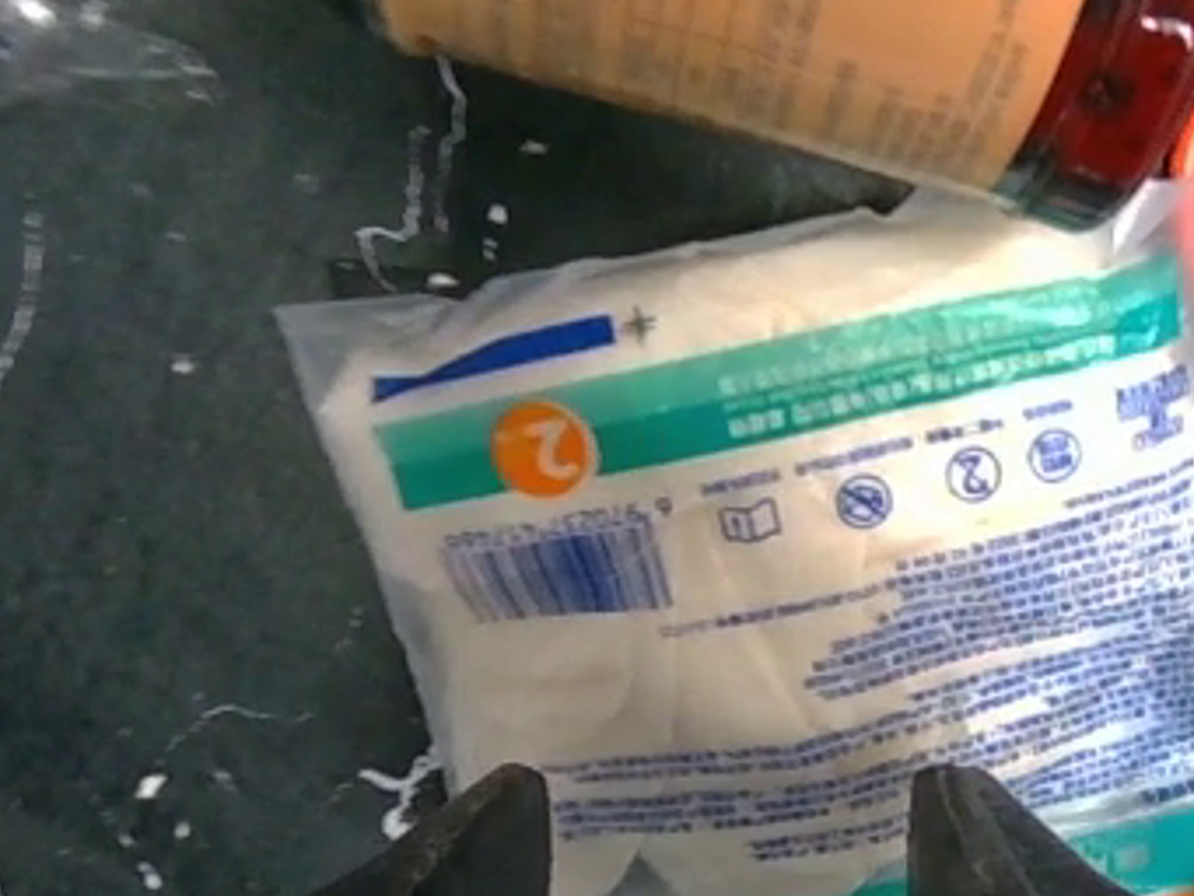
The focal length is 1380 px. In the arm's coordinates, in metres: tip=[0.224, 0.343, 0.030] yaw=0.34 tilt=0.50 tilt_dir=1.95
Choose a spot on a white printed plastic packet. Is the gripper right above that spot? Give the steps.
White printed plastic packet: pixel (754, 530)
Spot straight below the gripper: (727, 770)
Offset right in the picture: about 0.003 m
Offset up in the picture: about 0.030 m
Picture right, in the arm's axes = (cos(yaw), sin(yaw)) = (cos(0.34), sin(0.34)) = (0.943, 0.333)
Picture up, in the arm's axes = (-sin(yaw), cos(yaw)) = (-0.333, 0.943)
Move = offset right * picture right + offset up * picture up = 0.003 * (0.943, 0.333) + 0.030 * (-0.333, 0.943) = (-0.007, 0.029) m
New position = tip + move = (0.224, 0.343) + (-0.007, 0.029) = (0.217, 0.372) m
Length of the move = sqrt((-0.007)^2 + 0.029^2) = 0.030 m
Lined up (within 0.02 m)? 0.030 >= 0.02, so no
